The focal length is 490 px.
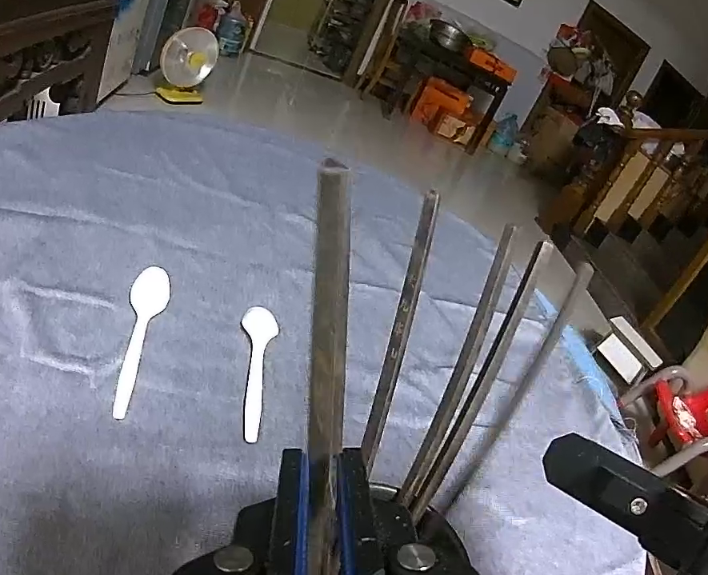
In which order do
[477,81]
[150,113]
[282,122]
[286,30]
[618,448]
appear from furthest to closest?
[286,30] > [477,81] > [282,122] > [150,113] > [618,448]

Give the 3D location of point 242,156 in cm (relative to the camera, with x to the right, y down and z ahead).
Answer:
(-14.8, -18.0, 63.4)

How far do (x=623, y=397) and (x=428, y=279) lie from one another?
1429 mm

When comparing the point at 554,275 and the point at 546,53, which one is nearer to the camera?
the point at 554,275

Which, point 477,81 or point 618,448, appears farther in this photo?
point 477,81

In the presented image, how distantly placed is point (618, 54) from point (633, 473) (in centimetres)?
524.2

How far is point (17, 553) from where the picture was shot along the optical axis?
0.173 meters

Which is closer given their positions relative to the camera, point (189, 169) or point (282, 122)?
point (189, 169)

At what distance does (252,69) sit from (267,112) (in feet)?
3.447

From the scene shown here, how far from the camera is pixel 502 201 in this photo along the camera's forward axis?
329.3 cm

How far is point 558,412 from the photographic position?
0.471 meters

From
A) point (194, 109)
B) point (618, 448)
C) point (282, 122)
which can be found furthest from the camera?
point (282, 122)

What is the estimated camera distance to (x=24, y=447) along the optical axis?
219 mm

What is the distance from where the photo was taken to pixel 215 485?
261 millimetres

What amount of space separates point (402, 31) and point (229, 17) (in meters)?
1.464

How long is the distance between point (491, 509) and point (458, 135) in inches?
161.00

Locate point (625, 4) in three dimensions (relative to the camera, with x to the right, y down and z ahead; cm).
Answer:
(272.1, -285.6, 371.1)

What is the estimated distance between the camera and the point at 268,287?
0.430m

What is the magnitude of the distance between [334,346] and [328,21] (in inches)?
200.35

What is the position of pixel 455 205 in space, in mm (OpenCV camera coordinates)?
(587, -479, 2761)

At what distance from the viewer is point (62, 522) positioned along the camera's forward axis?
0.199 metres

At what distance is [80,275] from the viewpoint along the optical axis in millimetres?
342

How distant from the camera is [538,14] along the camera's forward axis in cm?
385.7
